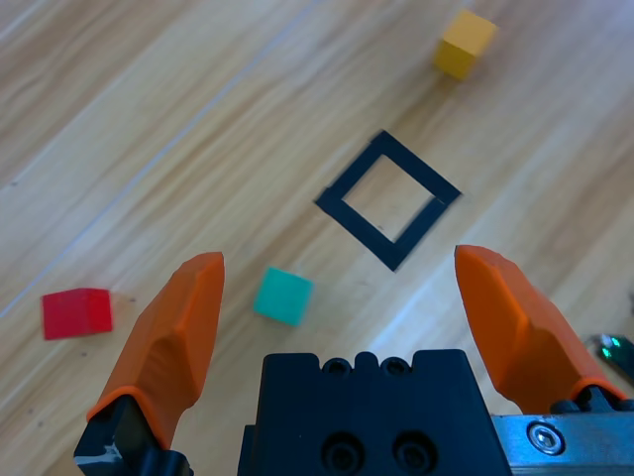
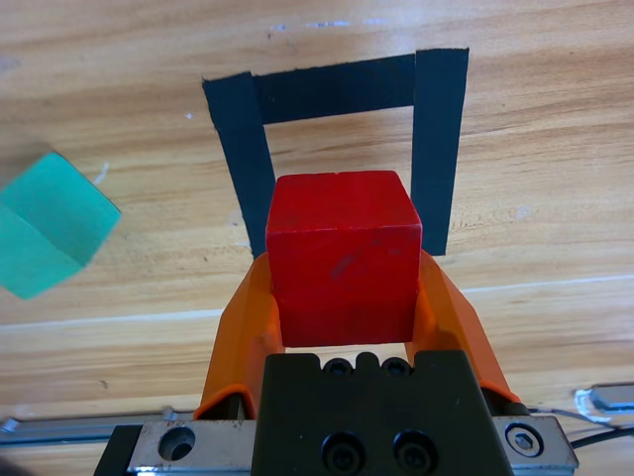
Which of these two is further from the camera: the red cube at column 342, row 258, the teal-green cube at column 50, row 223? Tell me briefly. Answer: The teal-green cube.
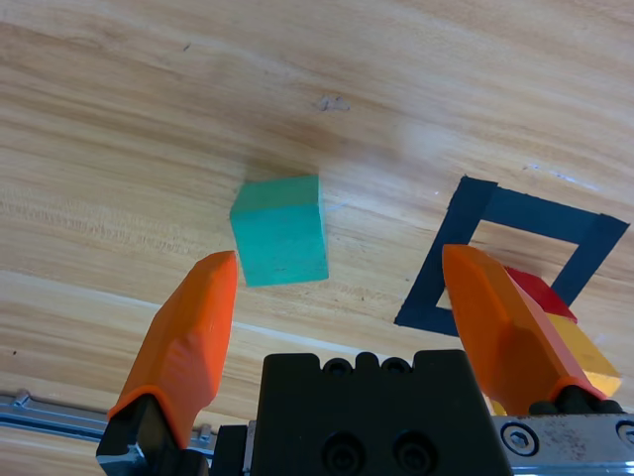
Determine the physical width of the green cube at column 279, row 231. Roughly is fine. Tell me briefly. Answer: Around 4 centimetres, I'd say.
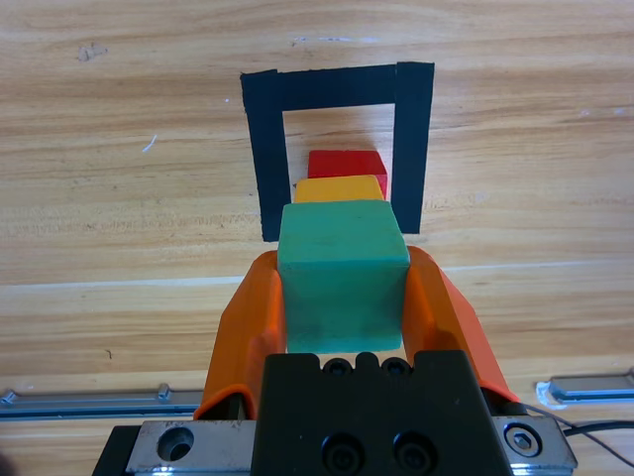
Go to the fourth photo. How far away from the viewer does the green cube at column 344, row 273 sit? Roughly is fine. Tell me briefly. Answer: Roughly 12 centimetres from the viewpoint.
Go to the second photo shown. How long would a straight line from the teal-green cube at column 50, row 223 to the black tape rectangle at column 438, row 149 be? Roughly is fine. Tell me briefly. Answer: Best guess: 16 centimetres.
